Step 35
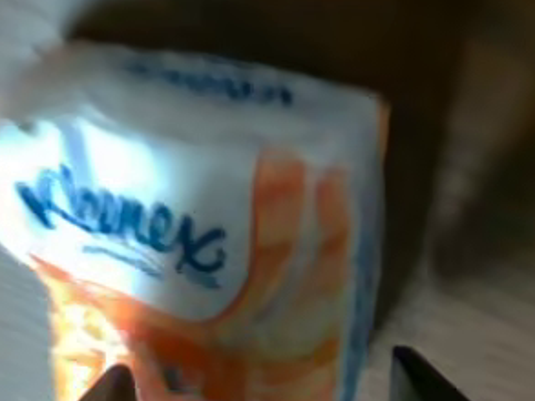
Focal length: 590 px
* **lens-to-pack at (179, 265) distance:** 3 inches
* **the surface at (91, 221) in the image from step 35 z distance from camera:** 3 inches
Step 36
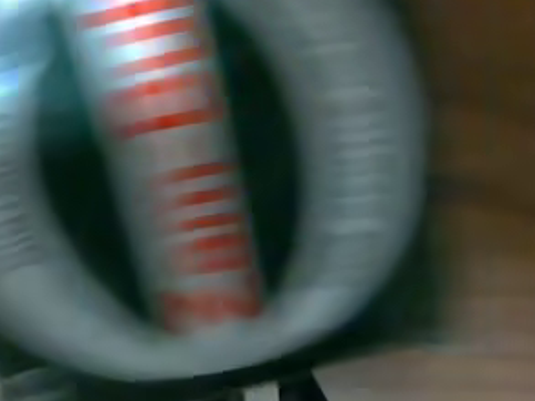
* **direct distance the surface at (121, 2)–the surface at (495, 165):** 3 inches
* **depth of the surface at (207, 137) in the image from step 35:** 3 inches
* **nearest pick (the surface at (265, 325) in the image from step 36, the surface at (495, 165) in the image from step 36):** the surface at (265, 325) in the image from step 36
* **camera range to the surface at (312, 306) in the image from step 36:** 3 inches
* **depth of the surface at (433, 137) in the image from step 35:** 4 inches
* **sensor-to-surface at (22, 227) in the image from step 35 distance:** 3 inches
